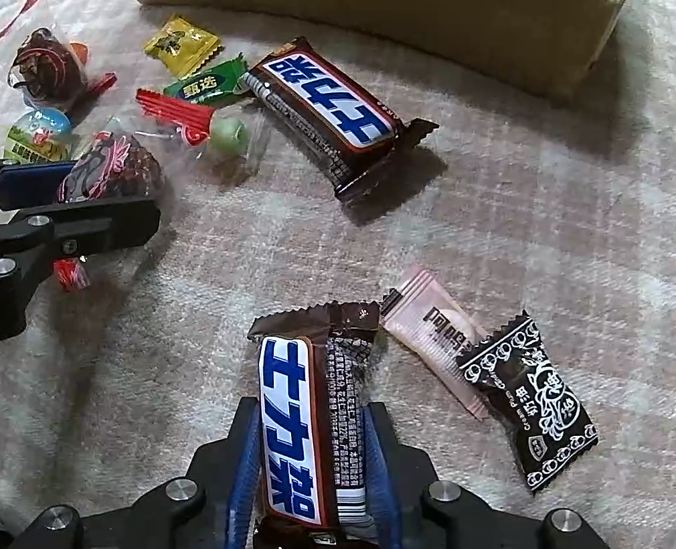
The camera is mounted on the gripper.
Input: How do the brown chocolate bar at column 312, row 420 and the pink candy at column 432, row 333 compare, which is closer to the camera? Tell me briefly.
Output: The brown chocolate bar sits closer.
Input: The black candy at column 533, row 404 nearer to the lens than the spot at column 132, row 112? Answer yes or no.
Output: Yes
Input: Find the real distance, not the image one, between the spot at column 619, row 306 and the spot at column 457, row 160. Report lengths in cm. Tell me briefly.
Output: roughly 7.8 centimetres
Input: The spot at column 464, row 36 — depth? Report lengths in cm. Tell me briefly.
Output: 13.5 centimetres.
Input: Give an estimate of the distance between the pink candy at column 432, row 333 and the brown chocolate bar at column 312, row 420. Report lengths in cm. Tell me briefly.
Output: My estimate is 4.6 centimetres.
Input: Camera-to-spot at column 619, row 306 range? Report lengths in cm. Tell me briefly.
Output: Close to 12.0 centimetres.
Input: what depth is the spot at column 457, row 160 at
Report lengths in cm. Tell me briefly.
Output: Maybe 14.3 centimetres.
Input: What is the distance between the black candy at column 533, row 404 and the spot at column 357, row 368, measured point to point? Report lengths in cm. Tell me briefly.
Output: My estimate is 5.4 centimetres.
